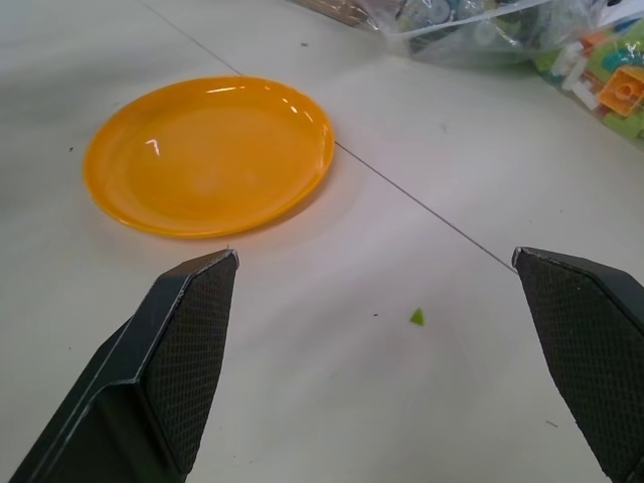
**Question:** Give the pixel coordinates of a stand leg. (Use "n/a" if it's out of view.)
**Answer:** n/a

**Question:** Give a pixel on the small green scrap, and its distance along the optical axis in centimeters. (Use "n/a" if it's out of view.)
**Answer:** (417, 317), 24.1 centimeters

